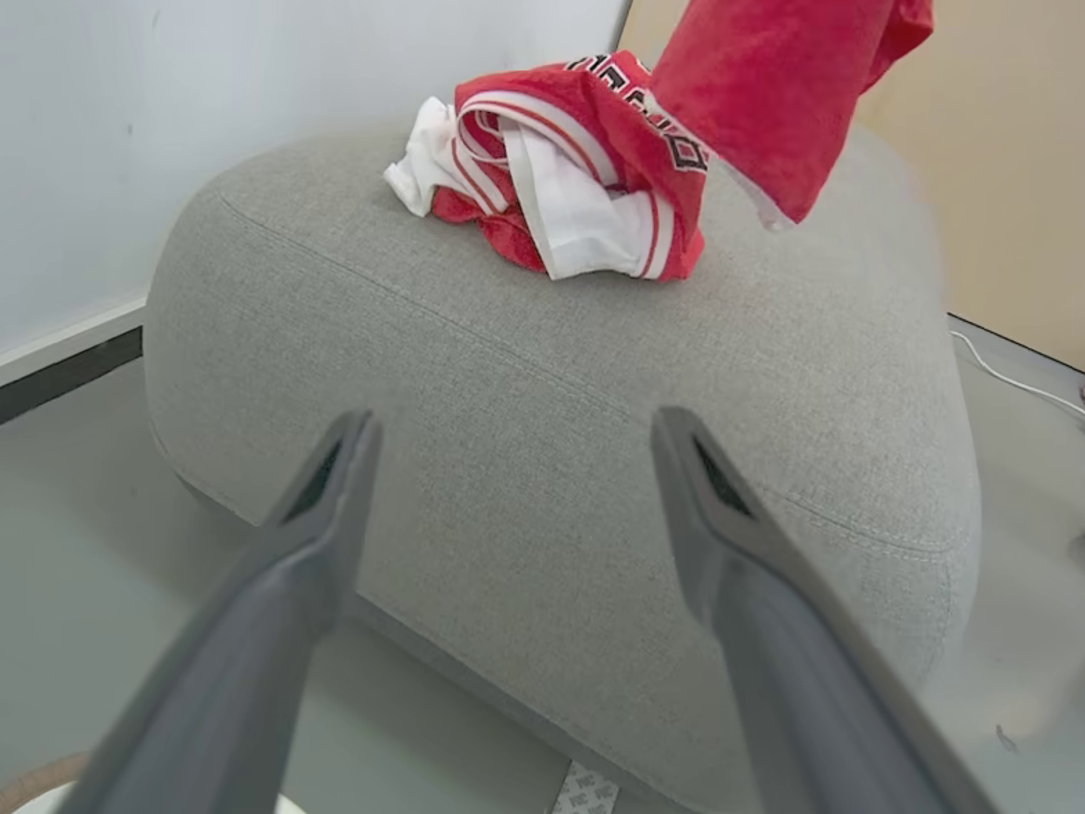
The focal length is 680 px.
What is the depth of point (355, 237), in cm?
41.1
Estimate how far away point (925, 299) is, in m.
0.513
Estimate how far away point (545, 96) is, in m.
0.374
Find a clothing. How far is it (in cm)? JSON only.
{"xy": [556, 162], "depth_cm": 38.3}
